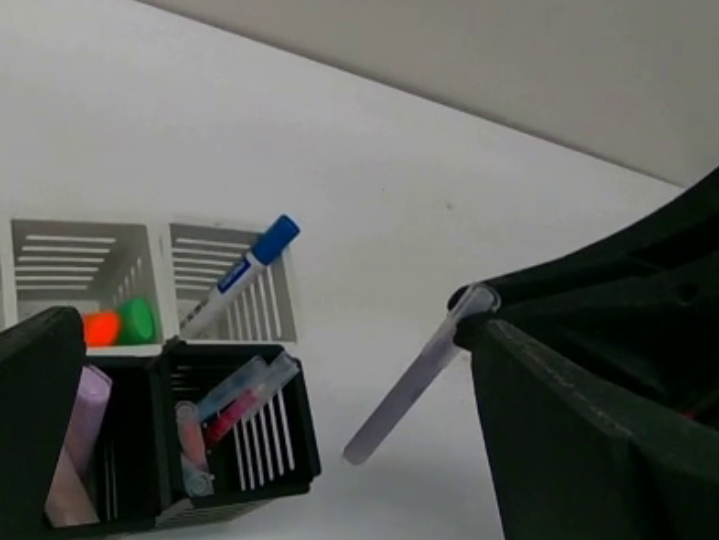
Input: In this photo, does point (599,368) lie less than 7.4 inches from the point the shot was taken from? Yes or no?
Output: No.
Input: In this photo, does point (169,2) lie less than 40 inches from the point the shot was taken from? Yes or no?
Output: Yes.
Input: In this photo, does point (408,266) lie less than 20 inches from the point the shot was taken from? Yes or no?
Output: No.
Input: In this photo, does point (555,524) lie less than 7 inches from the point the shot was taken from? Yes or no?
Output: Yes.
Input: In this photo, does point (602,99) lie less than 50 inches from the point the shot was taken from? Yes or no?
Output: Yes.
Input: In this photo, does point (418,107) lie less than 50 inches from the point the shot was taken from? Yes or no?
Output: Yes.
